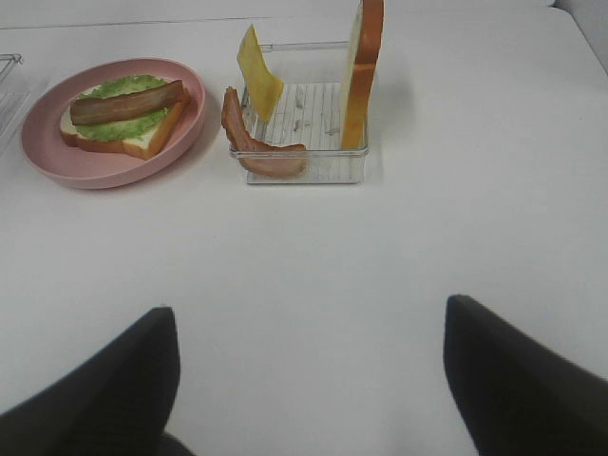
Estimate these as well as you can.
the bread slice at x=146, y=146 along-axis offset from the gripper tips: 39 centimeters
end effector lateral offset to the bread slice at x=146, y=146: left by 15 centimeters
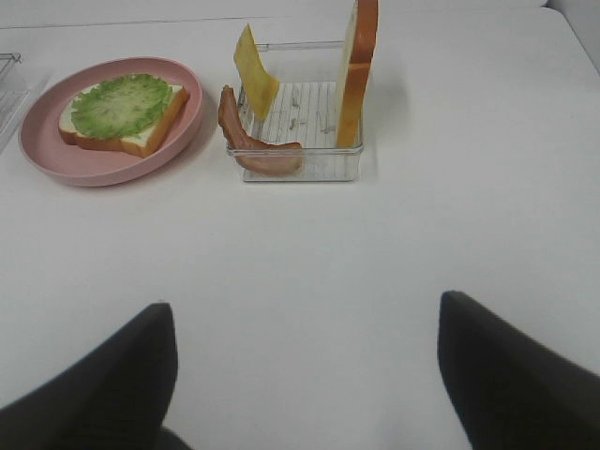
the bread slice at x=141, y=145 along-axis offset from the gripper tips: 38 centimeters
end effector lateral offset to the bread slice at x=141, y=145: left by 16 centimeters
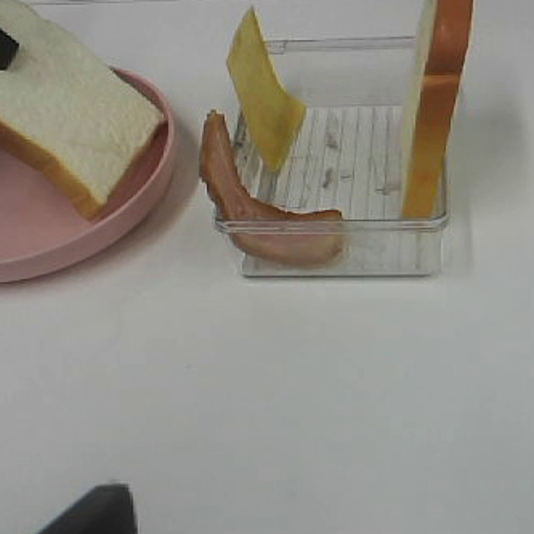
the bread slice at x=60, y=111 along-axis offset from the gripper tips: 41 centimeters
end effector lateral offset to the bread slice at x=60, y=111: left by 17 centimeters
